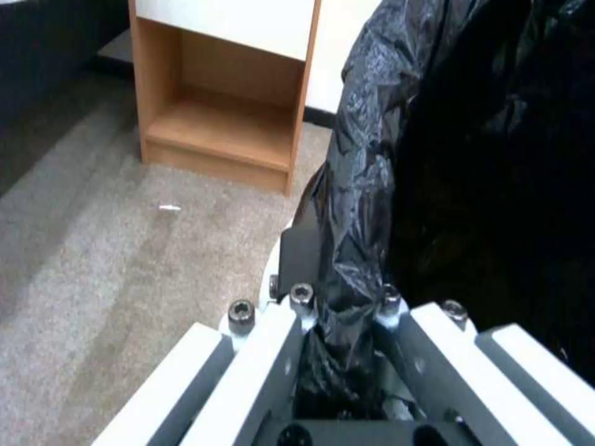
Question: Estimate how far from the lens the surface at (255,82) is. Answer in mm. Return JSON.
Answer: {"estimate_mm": 973}

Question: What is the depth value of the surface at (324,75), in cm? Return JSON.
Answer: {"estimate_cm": 105.7}

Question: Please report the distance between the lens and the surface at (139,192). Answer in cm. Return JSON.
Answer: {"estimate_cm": 70.9}

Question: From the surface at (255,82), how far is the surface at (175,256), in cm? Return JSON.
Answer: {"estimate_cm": 54.0}

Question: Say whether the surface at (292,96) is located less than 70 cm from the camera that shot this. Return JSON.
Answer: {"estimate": false}

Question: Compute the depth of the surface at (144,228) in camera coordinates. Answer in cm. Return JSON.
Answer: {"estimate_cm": 64.7}

